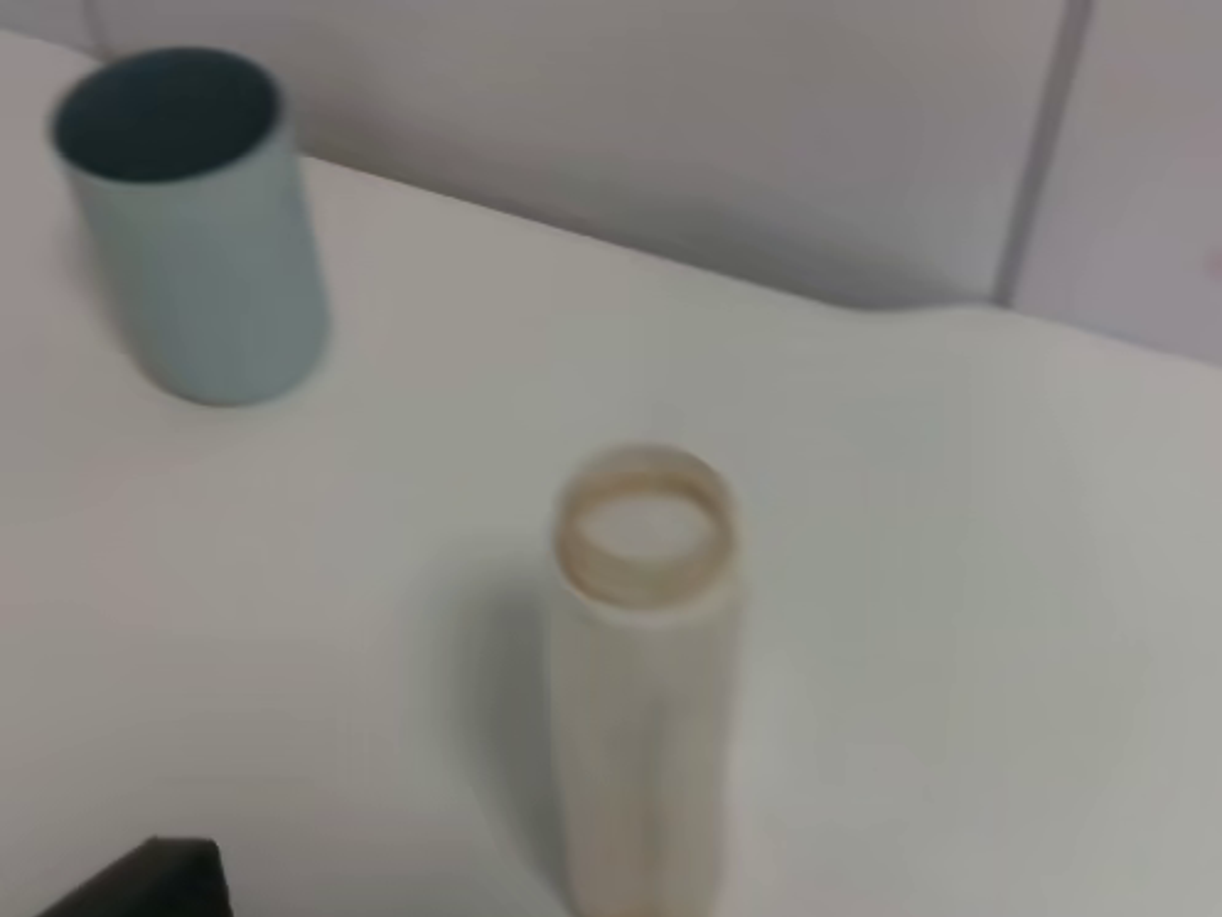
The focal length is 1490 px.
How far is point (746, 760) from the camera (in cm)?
43.3
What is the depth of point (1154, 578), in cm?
48.9
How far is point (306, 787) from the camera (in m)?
0.417
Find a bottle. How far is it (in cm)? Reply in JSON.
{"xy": [642, 714], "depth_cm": 30.7}
